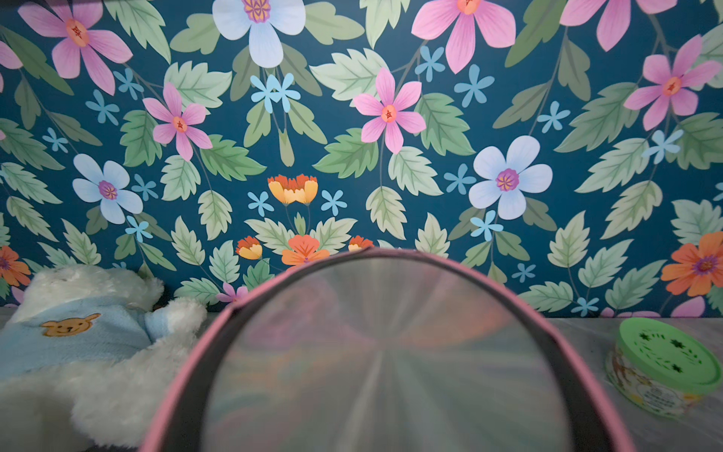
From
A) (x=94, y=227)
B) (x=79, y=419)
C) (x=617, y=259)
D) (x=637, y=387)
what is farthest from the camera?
(x=94, y=227)

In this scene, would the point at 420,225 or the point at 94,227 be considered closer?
the point at 420,225

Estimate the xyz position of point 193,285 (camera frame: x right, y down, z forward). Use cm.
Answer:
(-27.0, 9.2, 38.0)

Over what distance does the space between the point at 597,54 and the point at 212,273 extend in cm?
49.8

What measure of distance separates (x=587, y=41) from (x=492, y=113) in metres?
0.09

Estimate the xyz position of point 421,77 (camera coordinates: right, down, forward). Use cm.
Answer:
(4.6, -12.5, 24.0)

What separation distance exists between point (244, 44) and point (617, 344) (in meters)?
0.46

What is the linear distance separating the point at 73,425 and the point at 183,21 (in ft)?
1.07

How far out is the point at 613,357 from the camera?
0.26m

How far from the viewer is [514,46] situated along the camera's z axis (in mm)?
223

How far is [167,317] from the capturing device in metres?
0.30

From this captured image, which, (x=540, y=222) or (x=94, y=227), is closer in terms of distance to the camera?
(x=540, y=222)

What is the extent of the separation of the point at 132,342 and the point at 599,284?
0.55m

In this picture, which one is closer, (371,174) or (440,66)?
(440,66)

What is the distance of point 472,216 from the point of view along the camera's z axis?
0.30 metres

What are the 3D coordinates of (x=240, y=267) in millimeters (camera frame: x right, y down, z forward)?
(-188, 63, 359)

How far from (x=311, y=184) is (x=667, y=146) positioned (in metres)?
0.37

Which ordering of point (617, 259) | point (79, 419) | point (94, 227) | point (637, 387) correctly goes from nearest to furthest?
point (79, 419), point (637, 387), point (617, 259), point (94, 227)

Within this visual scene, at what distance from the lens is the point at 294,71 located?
0.25 m

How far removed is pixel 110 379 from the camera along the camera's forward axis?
198 mm

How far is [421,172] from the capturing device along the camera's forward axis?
0.28 meters

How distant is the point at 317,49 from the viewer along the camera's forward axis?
0.24m

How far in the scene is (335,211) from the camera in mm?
310
